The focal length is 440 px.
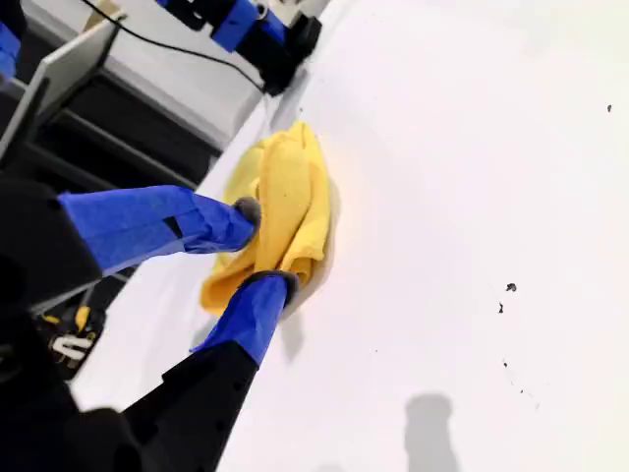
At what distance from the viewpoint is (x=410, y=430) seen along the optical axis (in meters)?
0.164

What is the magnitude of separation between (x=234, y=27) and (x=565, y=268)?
16.88 inches

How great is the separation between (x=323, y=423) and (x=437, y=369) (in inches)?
2.56

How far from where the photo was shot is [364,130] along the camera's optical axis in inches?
12.13

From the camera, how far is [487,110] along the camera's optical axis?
0.214m

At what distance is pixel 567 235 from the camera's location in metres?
0.153

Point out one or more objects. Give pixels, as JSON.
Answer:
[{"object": "towel", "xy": [286, 197]}]

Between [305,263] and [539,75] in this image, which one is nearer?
[539,75]

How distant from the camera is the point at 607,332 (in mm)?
128

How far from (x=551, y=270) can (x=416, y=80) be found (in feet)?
0.566

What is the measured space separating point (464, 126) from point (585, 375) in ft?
0.440

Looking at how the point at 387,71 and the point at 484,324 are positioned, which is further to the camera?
the point at 387,71

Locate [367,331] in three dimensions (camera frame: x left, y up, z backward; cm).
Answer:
(-2.3, -4.5, -20.8)

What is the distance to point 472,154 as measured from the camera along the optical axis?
209mm

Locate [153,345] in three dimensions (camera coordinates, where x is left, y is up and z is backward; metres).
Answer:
(0.182, -0.121, -0.493)

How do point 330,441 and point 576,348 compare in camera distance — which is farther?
point 330,441

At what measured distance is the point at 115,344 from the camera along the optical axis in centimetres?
66.2

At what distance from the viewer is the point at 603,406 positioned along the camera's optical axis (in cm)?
12.0
